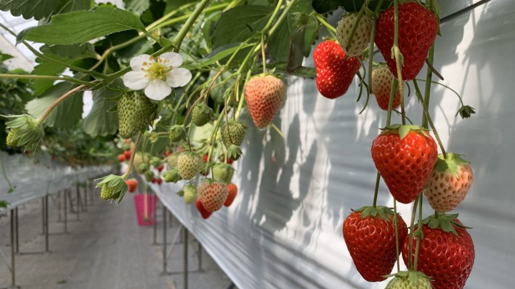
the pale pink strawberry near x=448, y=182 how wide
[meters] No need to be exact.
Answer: 0.02
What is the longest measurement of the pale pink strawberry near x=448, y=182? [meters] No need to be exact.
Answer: 0.03
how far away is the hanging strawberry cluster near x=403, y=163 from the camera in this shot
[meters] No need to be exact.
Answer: 0.33
